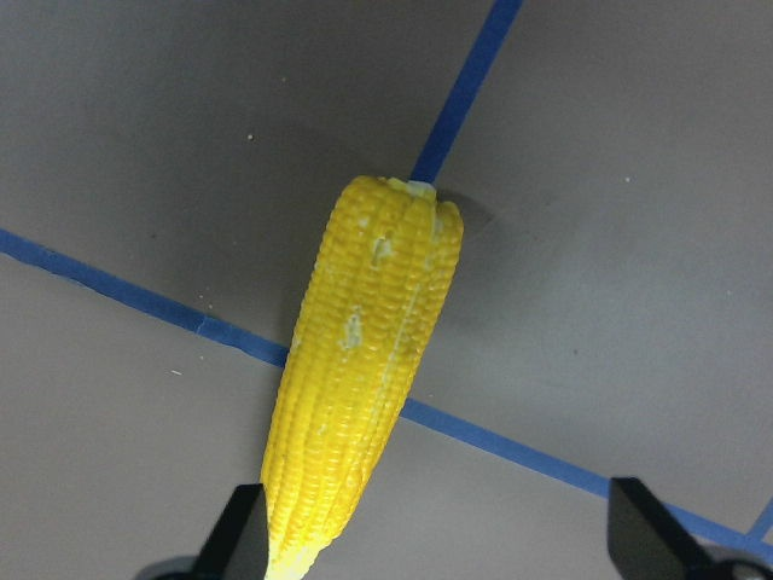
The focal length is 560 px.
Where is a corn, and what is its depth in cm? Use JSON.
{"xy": [388, 256], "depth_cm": 19.0}
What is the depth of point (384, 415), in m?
0.209
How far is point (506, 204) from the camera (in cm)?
23.4
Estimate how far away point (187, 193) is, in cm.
22.6
